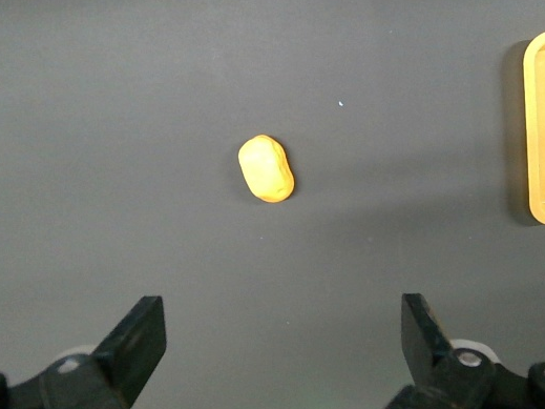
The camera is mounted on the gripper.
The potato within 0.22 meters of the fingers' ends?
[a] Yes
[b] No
b
